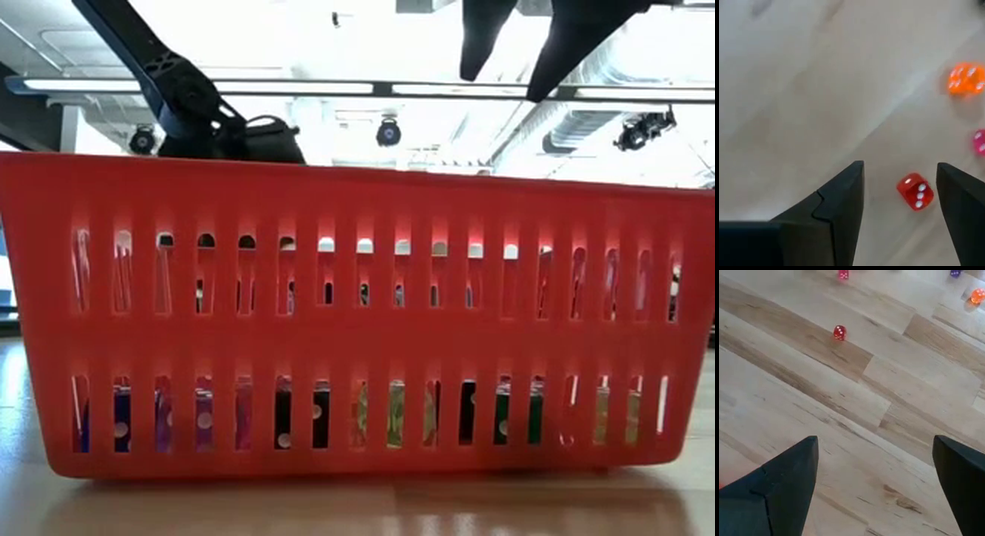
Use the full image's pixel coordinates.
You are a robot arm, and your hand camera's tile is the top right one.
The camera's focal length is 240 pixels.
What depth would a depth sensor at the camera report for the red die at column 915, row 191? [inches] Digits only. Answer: 4.8
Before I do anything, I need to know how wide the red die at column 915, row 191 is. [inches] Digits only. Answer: 0.6
